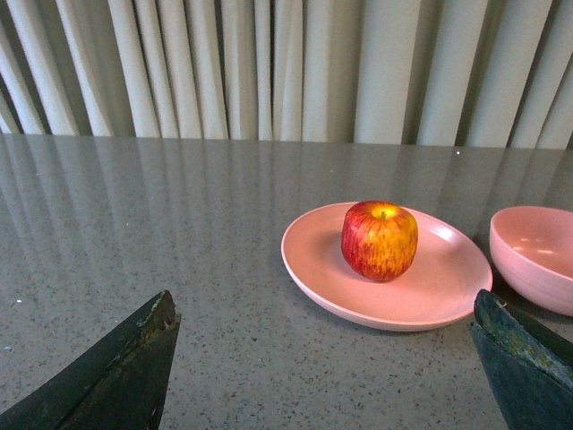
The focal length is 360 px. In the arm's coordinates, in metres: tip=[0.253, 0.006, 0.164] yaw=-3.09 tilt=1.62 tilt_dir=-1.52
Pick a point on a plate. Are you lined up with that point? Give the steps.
Plate: at (309, 282)
Going straight down, the gripper lands: below the picture
Error right in the picture ≈ 0.017 m
Error up in the picture ≈ 0.180 m
Picture right, in the arm's axes = (cos(yaw), sin(yaw)) = (cos(-3.09), sin(-3.09)) = (-0.999, -0.052)
Picture up, in the arm's axes = (-sin(yaw), cos(yaw)) = (0.052, -0.999)
Move = error right * picture right + error up * picture up = 0.017 * (-0.999, -0.052) + 0.180 * (0.052, -0.999) = (-0.008, -0.181) m
New position = tip + move = (0.253, 0.006) + (-0.008, -0.181) = (0.245, -0.175) m
Length of the move = sqrt((-0.008)^2 + (-0.181)^2) = 0.181 m
Lined up (within 0.02 m)? 0.181 >= 0.02, so no
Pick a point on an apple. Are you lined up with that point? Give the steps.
Apple: at (380, 240)
Going straight down, the gripper lands: below the picture
Error right in the picture ≈ 0.076 m
Error up in the picture ≈ 0.181 m
Picture right, in the arm's axes = (cos(yaw), sin(yaw)) = (cos(-3.09), sin(-3.09)) = (-0.999, -0.052)
Picture up, in the arm's axes = (-sin(yaw), cos(yaw)) = (0.052, -0.999)
Move = error right * picture right + error up * picture up = 0.076 * (-0.999, -0.052) + 0.181 * (0.052, -0.999) = (-0.067, -0.185) m
New position = tip + move = (0.253, 0.006) + (-0.067, -0.185) = (0.186, -0.179) m
Length of the move = sqrt((-0.067)^2 + (-0.185)^2) = 0.197 m
Lined up (within 0.02 m)? 0.197 >= 0.02, so no
